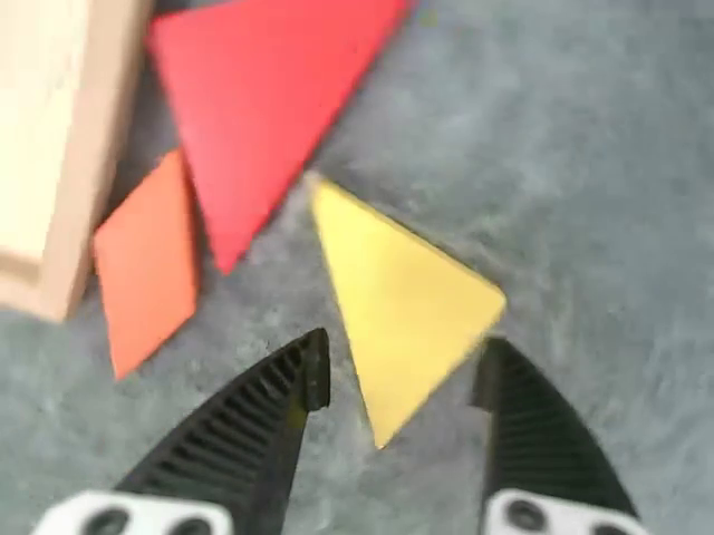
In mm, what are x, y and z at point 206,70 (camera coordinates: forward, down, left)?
(128, -50, 41)

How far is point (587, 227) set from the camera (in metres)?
0.16

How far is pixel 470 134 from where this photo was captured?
143 millimetres

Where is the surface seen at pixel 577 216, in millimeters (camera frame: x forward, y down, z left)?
(154, -16, -64)

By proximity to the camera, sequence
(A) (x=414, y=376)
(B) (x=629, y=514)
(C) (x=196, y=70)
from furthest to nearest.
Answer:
(A) (x=414, y=376)
(C) (x=196, y=70)
(B) (x=629, y=514)

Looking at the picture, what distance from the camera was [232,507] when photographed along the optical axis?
77 millimetres

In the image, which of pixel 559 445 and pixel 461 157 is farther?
pixel 461 157

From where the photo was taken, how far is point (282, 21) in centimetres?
12.5

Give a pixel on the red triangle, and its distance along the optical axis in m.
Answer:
(257, 100), 0.131 m

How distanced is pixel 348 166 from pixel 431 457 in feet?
0.37

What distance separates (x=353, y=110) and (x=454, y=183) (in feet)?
0.12

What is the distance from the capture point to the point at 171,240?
0.14m

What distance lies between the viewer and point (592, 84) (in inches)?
5.54

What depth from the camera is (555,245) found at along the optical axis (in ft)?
0.52

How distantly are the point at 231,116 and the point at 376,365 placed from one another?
8.7cm

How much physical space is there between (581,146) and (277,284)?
0.10 m

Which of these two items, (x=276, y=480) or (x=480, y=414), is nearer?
(x=276, y=480)

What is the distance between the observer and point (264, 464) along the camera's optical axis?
0.09 meters
